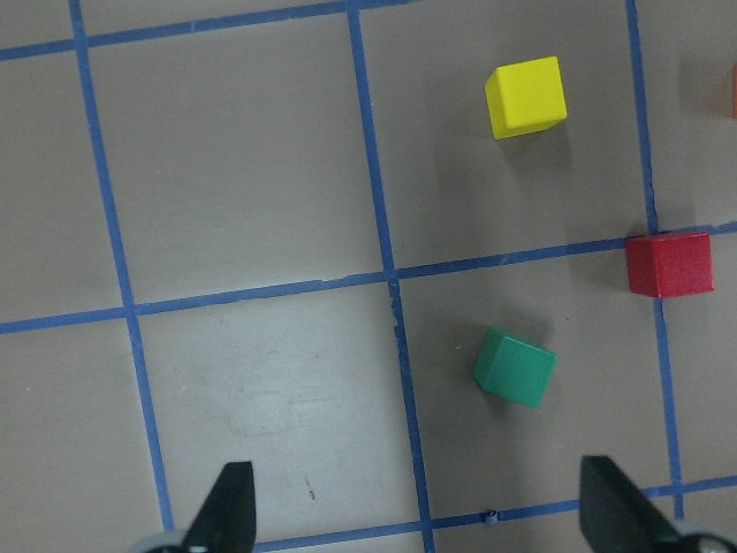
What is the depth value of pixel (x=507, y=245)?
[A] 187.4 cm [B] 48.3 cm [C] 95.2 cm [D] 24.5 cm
[B]
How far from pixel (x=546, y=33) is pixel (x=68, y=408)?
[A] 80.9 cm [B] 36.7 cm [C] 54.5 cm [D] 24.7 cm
[C]
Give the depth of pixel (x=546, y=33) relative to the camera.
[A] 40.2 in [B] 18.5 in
[B]
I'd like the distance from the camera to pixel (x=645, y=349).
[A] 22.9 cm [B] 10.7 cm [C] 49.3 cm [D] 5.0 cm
[C]
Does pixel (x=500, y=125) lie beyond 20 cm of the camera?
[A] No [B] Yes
[B]
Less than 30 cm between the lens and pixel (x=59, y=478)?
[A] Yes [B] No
[B]
